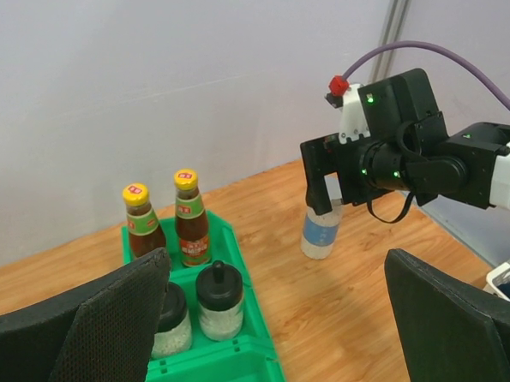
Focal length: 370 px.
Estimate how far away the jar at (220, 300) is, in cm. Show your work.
Physical size ≈ 5.7 cm
Opposite edges: (199, 302), (243, 298)
Size in the image = √((243 - 199)² + (302 - 298)²) = 44 px
Depth = focal length × physical size / size in the image = 370 × 5.7 / 44 = 47.9 cm
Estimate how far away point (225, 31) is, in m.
0.575
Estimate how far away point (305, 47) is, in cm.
68.5
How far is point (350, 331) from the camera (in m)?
0.574
